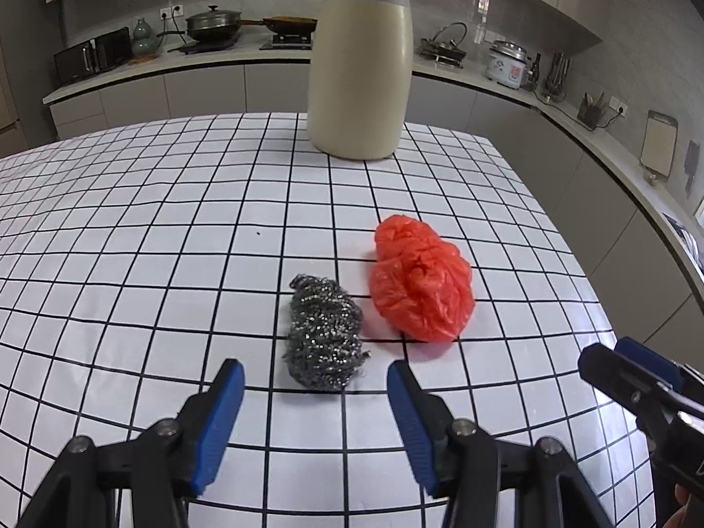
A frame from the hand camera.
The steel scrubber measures 4.5 cm across.
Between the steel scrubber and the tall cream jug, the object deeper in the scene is the tall cream jug.
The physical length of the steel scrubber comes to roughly 7.0 cm.
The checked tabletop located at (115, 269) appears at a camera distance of 24.7 cm.
